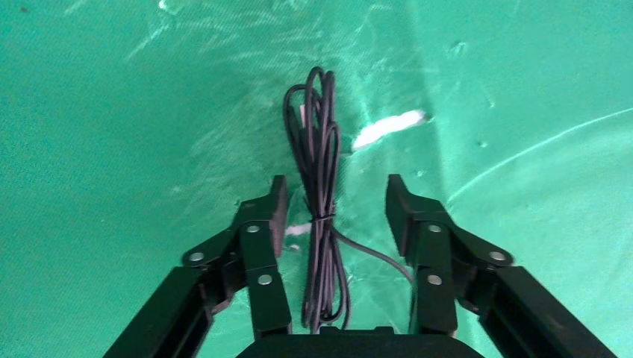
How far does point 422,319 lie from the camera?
8.0cm

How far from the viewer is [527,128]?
0.203m

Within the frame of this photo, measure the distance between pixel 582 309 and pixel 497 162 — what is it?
141 mm

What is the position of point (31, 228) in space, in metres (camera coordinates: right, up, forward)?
(-0.133, -0.021, 0.149)

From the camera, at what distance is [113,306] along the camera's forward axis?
6.38 inches

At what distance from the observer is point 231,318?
0.173 m

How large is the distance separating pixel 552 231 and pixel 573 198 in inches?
1.06

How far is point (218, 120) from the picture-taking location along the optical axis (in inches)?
6.32

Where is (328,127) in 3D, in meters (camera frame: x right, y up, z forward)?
(0.005, 0.027, 0.160)

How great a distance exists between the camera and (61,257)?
15.4cm

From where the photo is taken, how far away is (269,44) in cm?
16.2

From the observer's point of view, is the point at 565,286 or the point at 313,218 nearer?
the point at 313,218

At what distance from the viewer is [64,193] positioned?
15.0cm

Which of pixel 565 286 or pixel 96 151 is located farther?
pixel 565 286

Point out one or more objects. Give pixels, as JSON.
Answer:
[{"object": "thin black tied cord", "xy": [322, 171]}]

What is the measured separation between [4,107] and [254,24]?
0.115 meters

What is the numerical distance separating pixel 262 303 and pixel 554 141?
216mm

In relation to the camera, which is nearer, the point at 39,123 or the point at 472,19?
the point at 39,123
